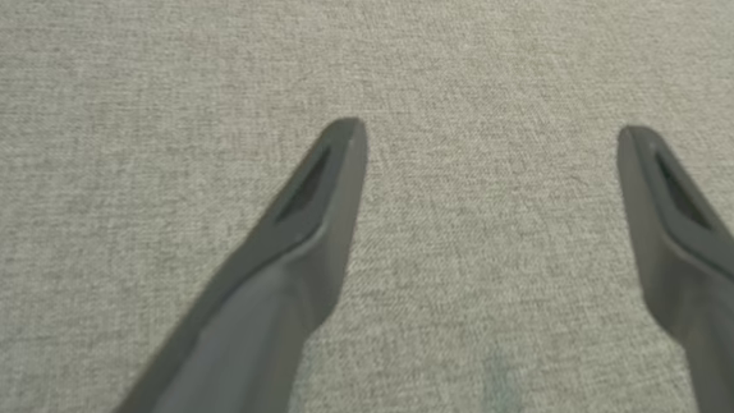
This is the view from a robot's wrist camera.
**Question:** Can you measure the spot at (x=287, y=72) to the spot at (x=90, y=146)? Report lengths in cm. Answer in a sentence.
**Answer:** The distance of the spot at (x=287, y=72) from the spot at (x=90, y=146) is about 5 centimeters.

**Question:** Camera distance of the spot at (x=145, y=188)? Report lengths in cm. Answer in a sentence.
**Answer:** From where the picture was taken, the spot at (x=145, y=188) is about 15 centimeters away.

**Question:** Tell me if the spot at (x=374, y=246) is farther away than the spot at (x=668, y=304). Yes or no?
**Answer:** Yes

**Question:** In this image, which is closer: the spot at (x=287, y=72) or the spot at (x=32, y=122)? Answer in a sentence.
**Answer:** Looking at the spot at (x=287, y=72) and the spot at (x=32, y=122), what sits nearer the lens is the spot at (x=32, y=122).

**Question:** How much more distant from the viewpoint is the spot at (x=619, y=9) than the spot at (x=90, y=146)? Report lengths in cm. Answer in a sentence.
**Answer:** Along the viewing axis, the spot at (x=619, y=9) lies beyond the spot at (x=90, y=146) by 9 centimeters.

